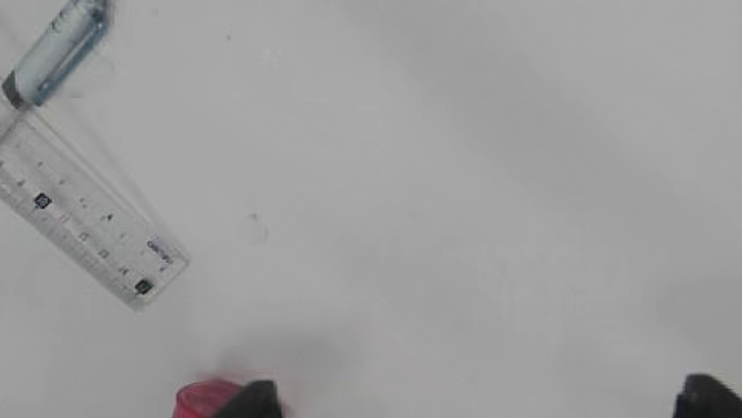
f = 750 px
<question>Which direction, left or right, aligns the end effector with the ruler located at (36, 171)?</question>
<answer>My answer: left.</answer>
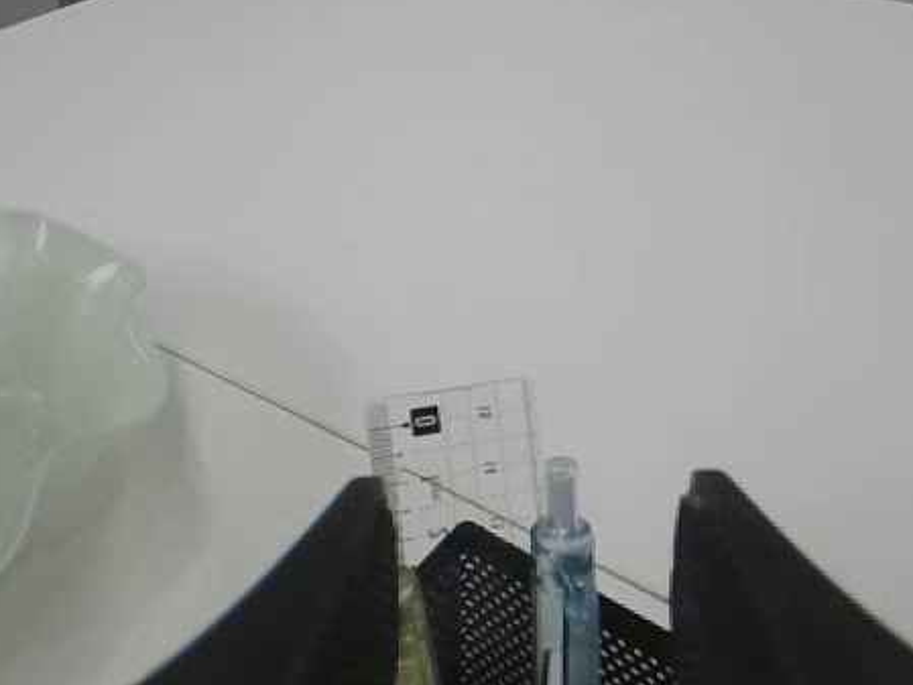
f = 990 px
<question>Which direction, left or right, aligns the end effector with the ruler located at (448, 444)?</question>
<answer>My answer: left.</answer>
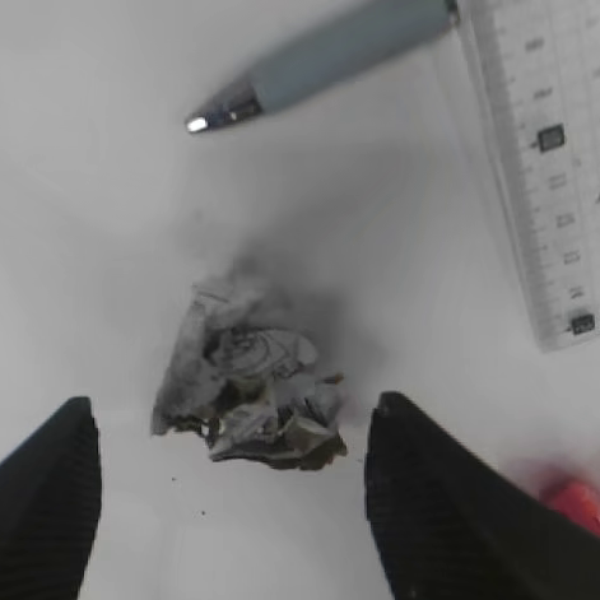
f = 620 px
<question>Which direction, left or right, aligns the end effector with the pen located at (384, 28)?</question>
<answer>My answer: right.</answer>
